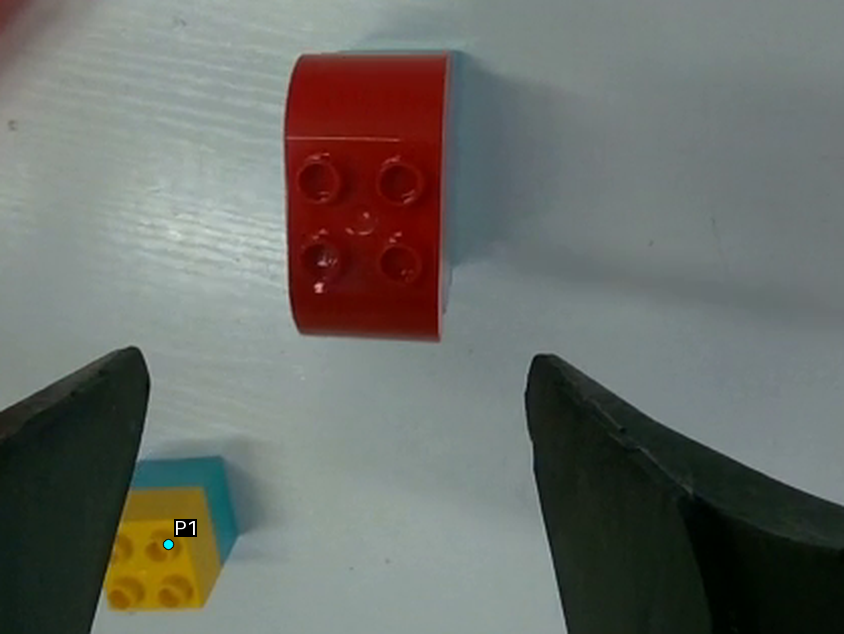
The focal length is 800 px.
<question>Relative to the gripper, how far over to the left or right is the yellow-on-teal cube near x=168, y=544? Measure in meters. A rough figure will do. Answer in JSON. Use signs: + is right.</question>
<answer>{"right_m": -0.05}</answer>
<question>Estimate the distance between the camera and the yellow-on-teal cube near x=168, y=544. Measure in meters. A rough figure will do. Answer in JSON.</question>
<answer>{"result_m": 0.23}</answer>
